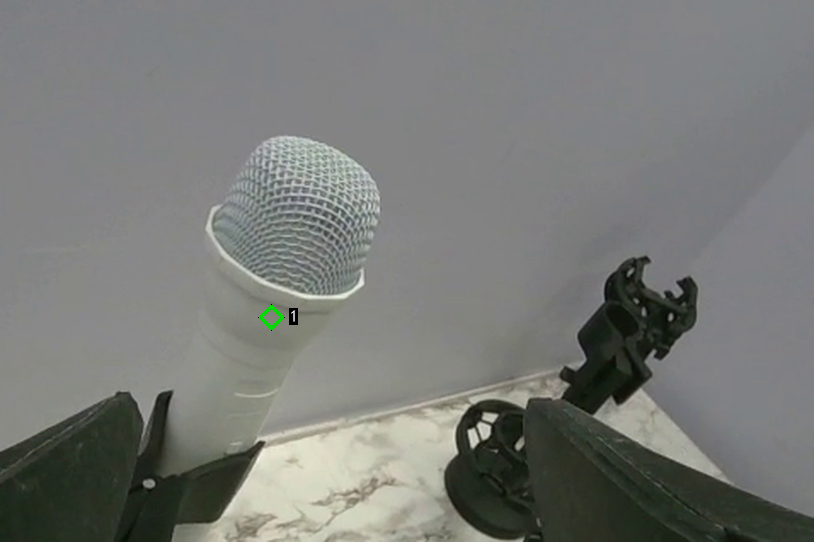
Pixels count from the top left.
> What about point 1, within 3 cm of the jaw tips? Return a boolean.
false
